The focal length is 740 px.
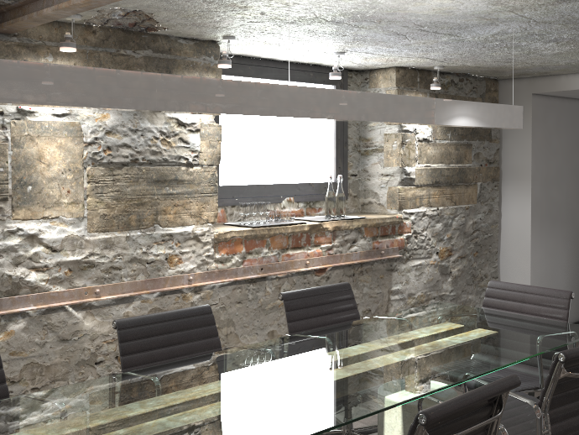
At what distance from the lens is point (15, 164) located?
348 centimetres

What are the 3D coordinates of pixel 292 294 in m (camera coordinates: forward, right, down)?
(3.64, 0.02, 0.37)

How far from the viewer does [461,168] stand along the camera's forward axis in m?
5.88

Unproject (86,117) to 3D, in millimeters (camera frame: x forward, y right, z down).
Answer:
(3709, -1008, -496)

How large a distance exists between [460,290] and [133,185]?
3.06m

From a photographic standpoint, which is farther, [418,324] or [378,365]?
[418,324]

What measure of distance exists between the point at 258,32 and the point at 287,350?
1.74 metres

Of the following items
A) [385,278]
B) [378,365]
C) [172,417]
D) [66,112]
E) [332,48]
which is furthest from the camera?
[385,278]

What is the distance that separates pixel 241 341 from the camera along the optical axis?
176 inches

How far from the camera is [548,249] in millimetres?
6326

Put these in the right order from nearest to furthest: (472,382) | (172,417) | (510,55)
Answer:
(172,417), (472,382), (510,55)

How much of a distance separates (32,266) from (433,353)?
6.26ft

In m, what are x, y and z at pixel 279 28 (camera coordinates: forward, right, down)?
(3.76, -0.05, -0.97)

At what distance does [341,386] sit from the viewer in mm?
2557

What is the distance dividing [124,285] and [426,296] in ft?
8.55

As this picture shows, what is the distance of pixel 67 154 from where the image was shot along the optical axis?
3654 mm

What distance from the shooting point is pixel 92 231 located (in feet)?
12.4

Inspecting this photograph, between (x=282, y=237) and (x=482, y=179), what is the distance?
7.37 ft

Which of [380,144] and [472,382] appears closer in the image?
[472,382]

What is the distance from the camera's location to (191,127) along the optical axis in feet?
13.5

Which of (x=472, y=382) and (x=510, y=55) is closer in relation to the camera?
(x=472, y=382)

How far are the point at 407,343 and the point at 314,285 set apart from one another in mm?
1746

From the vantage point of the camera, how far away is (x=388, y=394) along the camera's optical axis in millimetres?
2473
